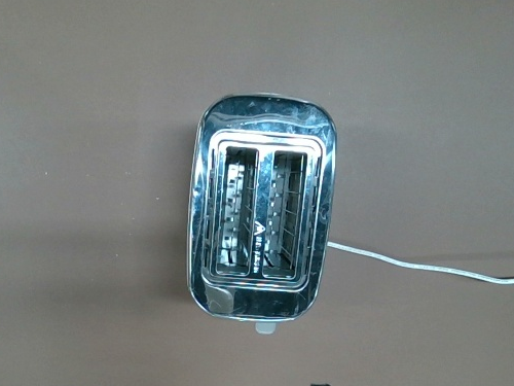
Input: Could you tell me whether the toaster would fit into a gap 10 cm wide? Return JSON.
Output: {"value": false}
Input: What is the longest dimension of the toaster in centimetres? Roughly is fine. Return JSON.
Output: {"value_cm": 24}
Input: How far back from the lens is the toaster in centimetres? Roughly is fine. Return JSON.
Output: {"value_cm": 43}
